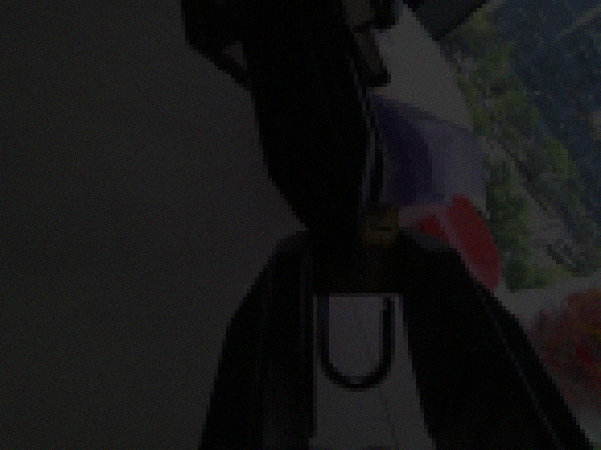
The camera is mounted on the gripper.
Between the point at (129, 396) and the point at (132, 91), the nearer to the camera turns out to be the point at (129, 396).
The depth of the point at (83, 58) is twenty-two centimetres.
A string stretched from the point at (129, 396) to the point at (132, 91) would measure eighteen centimetres.
